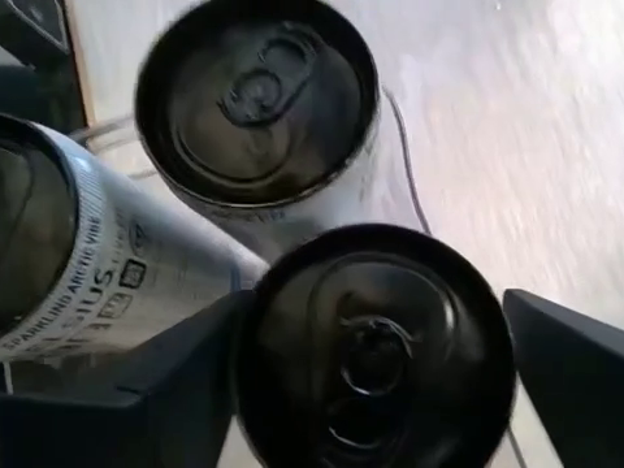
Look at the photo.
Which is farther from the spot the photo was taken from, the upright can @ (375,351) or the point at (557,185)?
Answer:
point at (557,185)
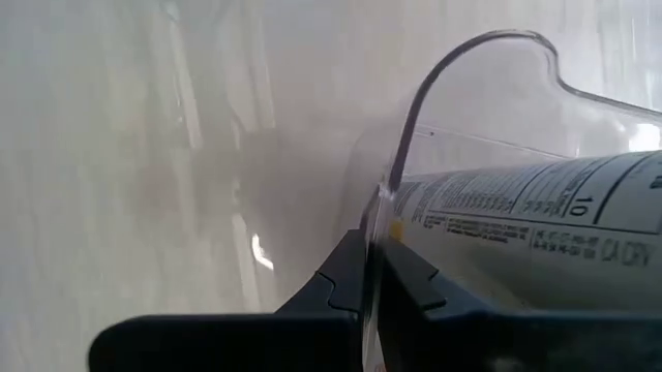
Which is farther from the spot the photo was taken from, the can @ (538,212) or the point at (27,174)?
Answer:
point at (27,174)
